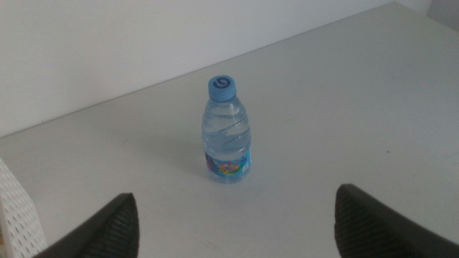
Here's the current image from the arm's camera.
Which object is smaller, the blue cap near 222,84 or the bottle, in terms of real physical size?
The blue cap.

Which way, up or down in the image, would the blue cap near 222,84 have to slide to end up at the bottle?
Down.

